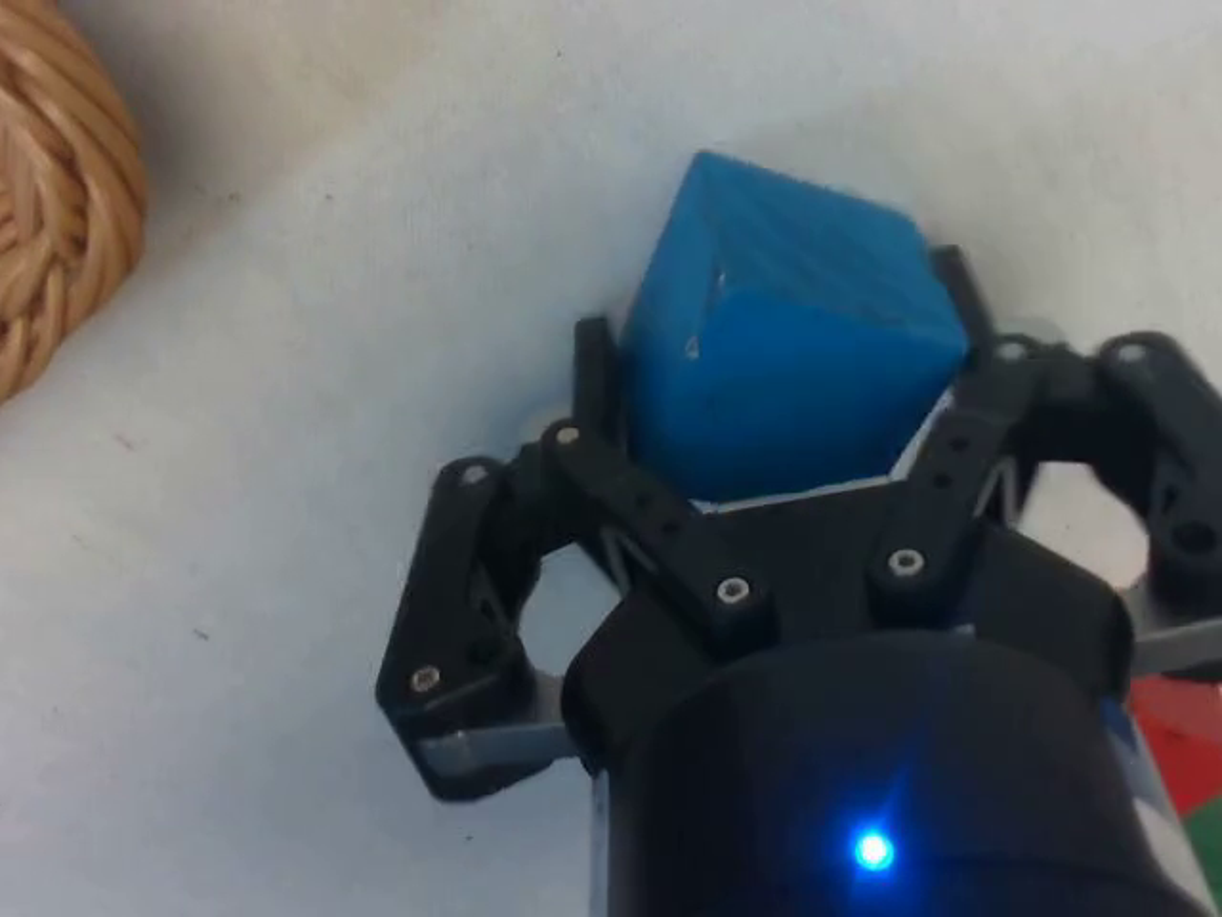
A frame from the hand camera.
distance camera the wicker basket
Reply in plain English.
It's about 16 cm away.
